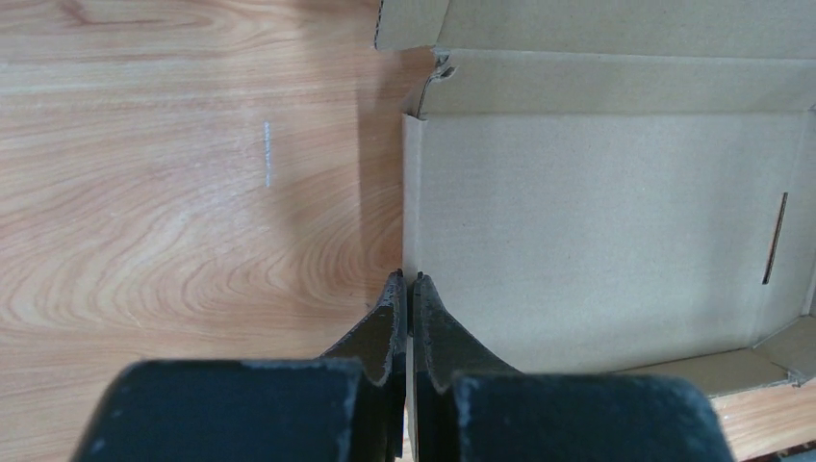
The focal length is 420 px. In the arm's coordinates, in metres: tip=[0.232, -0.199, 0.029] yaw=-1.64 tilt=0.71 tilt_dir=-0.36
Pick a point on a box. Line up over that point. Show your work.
Box: pixel (610, 238)
Where the gripper would land: (399, 267)
Offset right in the image: about 0.099 m
Offset up in the image: about 0.008 m
Image right, in the arm's axes = (cos(yaw), sin(yaw)) = (cos(-1.64), sin(-1.64)) = (-0.069, -0.998)
Image up, in the arm's axes = (-sin(yaw), cos(yaw)) = (0.998, -0.069)
Move = offset right * image right + offset up * image up = 0.099 * (-0.069, -0.998) + 0.008 * (0.998, -0.069) = (0.001, -0.099) m
Goal = tip + move = (0.232, -0.199) + (0.001, -0.099) = (0.233, -0.298) m
Length of the move = sqrt(0.001^2 + (-0.099)^2) = 0.099 m
Lined up to begin with (within 0.02 m)? 0.099 >= 0.02, so no
